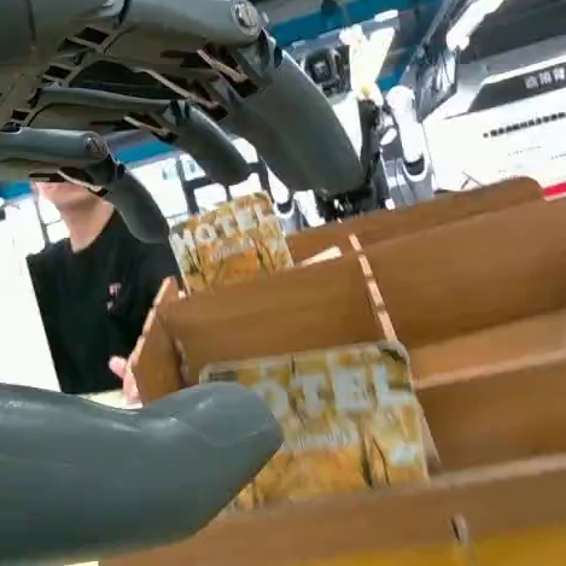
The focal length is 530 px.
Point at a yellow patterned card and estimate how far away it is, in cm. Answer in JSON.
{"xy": [229, 245], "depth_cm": 26.1}
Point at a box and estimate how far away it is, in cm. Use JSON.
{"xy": [478, 267], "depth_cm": 25.1}
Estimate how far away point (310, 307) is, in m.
0.253
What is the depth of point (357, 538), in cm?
12.9
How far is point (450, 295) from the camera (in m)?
0.253
